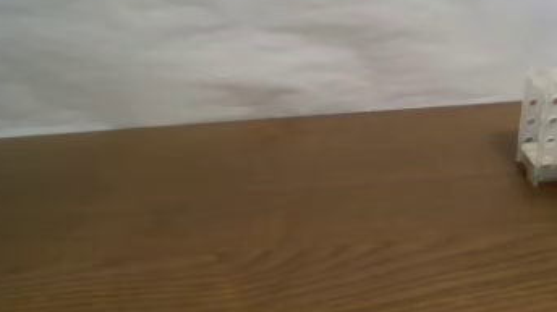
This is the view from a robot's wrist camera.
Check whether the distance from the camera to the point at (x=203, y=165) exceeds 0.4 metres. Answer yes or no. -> yes
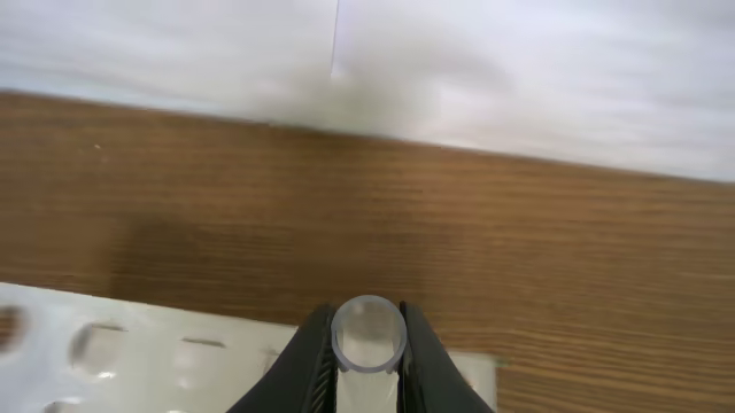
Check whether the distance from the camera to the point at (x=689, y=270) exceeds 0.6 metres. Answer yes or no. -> no
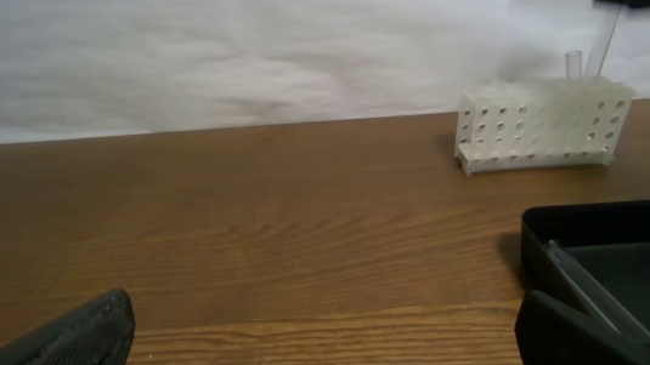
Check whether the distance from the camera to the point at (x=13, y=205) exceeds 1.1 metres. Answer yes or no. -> no
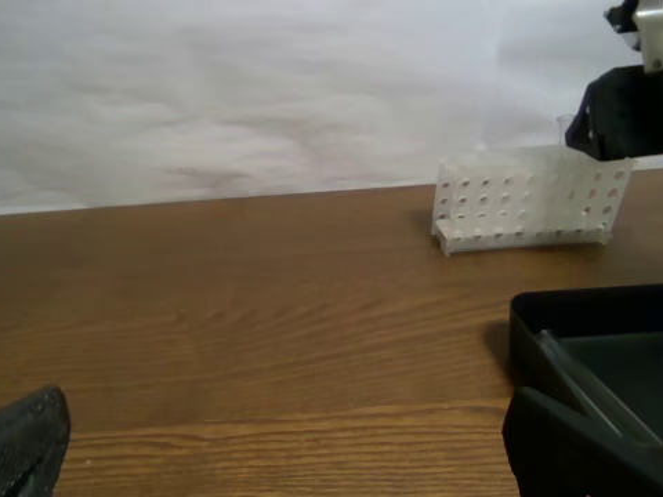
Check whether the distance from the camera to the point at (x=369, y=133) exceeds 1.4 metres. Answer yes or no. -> no
